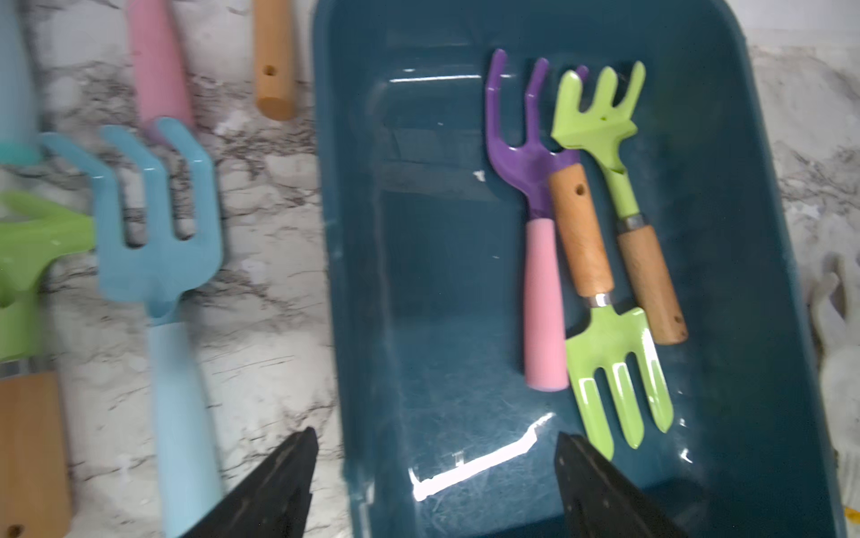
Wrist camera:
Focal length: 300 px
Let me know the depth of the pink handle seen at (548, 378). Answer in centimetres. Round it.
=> 18 centimetres
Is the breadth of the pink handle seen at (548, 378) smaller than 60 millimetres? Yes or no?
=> yes
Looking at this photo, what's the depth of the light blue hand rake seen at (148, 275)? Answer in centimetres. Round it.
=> 17 centimetres
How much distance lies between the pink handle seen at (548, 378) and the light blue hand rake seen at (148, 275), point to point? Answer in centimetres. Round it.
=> 24 centimetres
